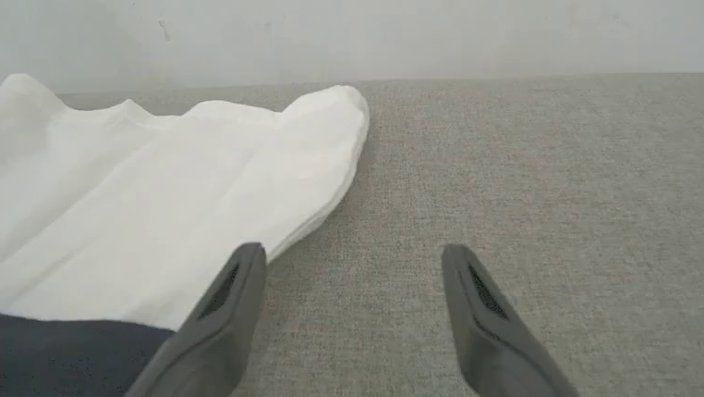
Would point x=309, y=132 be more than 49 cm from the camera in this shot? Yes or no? No
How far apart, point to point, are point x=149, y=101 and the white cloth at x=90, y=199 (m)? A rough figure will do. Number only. 0.12
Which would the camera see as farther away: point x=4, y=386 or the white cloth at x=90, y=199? white cloth at x=90, y=199
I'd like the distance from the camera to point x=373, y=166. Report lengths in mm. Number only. 228
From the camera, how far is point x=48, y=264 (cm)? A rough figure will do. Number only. 18
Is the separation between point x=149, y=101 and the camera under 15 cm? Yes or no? No
